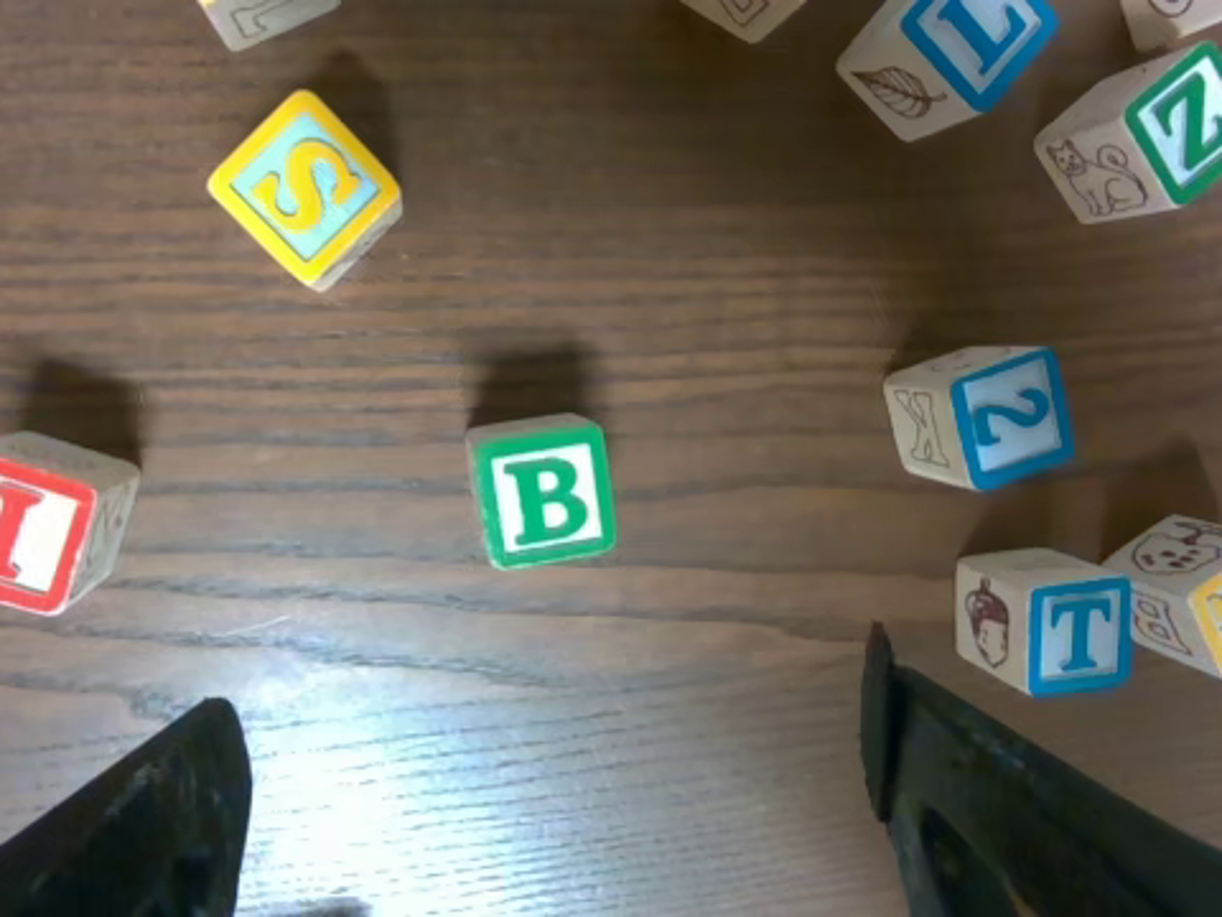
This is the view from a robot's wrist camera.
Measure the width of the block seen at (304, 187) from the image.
roughly 3.2 cm

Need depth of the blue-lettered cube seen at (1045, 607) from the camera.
roughly 21.2 cm

